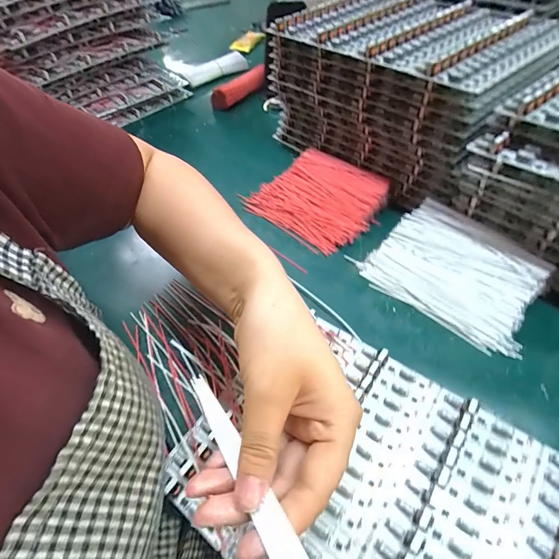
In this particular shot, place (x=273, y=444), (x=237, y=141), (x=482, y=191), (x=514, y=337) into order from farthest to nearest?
(x=237, y=141) > (x=482, y=191) > (x=514, y=337) > (x=273, y=444)

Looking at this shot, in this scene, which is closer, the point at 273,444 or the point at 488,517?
the point at 273,444

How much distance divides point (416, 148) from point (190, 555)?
17.97 inches

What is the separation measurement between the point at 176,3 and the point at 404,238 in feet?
3.472

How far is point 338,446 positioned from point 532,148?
0.306 meters

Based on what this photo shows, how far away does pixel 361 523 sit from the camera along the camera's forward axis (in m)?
0.232

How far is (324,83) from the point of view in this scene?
416 mm

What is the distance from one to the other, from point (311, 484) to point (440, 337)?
22.1cm

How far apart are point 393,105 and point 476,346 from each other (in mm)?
264

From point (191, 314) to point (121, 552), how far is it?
21.8 cm

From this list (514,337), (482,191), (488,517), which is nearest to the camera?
(488,517)

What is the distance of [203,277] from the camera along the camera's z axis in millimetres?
241

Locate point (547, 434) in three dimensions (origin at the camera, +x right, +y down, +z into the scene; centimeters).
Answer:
(20.4, 11.8, 25.8)

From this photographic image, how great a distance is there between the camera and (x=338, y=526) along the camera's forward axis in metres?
0.232

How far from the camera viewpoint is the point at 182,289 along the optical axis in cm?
37.4

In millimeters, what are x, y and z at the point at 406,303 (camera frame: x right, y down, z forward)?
(129, 25, 343)

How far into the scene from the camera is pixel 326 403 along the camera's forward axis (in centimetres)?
16.1

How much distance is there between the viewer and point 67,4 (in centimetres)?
50.5

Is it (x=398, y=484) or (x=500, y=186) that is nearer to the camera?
(x=398, y=484)

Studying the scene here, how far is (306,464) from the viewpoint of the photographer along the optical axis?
157mm

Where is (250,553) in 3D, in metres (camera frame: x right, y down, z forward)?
(-0.012, 0.115, 0.142)

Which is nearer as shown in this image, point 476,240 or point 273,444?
point 273,444

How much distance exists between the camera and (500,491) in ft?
0.774
